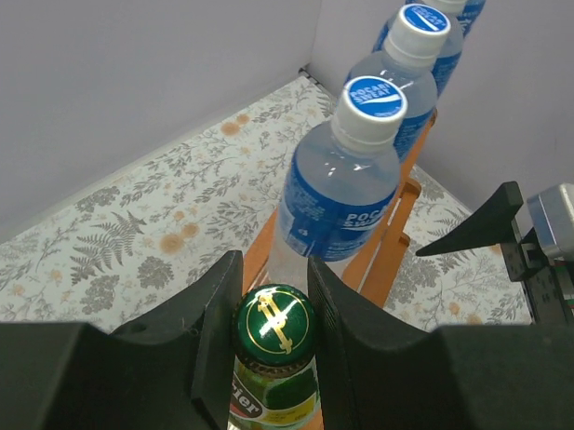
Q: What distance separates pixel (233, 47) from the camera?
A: ~28.1 in
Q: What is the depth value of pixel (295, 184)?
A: ~7.9 in
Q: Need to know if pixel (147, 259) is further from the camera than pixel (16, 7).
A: Yes
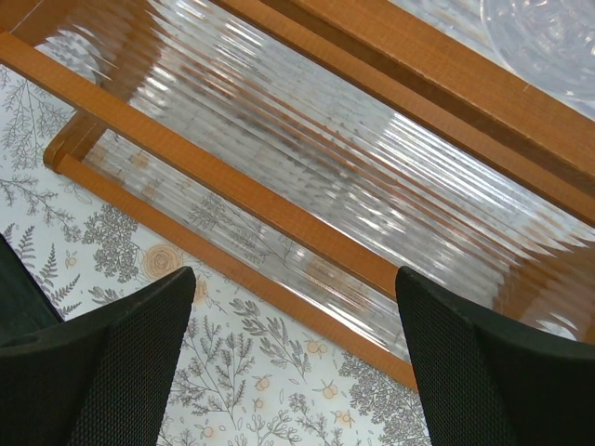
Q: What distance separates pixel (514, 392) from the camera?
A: ~2.7 in
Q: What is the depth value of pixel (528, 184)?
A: ~10.3 in
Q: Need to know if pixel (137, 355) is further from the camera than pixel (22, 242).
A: No
